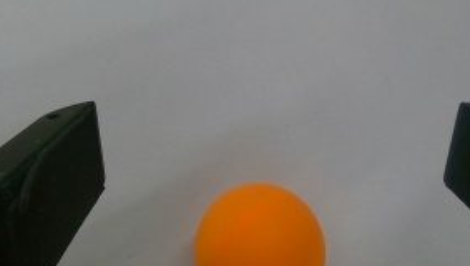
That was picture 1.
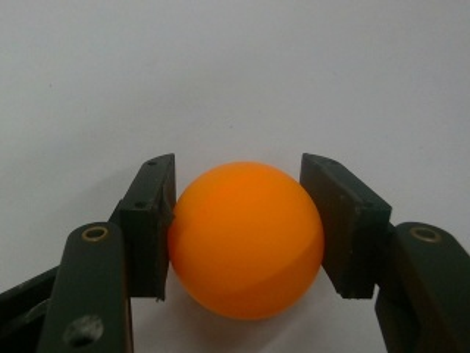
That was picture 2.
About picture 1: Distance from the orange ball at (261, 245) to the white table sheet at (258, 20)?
Approximately 0.121 m.
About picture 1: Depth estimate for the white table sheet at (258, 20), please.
Approximately 0.184 m.
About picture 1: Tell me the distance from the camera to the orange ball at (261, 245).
Approximately 0.102 m.
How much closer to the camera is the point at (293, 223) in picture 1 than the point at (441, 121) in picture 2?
0.045 m.
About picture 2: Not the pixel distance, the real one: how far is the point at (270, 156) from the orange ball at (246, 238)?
Approximately 0.072 m.
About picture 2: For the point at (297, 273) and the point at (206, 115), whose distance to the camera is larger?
The point at (206, 115).
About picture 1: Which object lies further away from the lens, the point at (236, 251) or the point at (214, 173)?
The point at (214, 173).
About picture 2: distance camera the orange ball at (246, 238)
Approximately 0.067 m.
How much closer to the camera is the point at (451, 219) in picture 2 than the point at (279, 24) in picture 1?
0.056 m.
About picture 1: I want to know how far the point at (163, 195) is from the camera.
Approximately 0.141 m.
